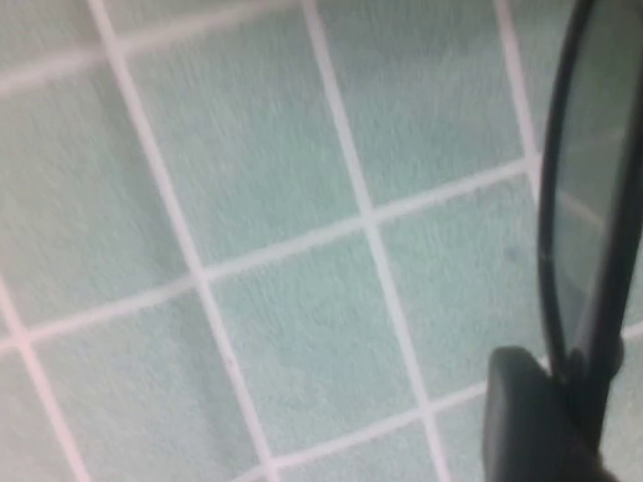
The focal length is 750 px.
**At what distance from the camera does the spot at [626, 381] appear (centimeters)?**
Around 19.6 centimeters

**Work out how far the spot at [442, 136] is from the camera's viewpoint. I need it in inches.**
Around 6.9 inches

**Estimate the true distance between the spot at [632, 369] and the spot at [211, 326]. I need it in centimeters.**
Around 11.0 centimeters

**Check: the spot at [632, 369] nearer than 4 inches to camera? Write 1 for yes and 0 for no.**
0

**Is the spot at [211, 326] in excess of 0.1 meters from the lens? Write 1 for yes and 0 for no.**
1

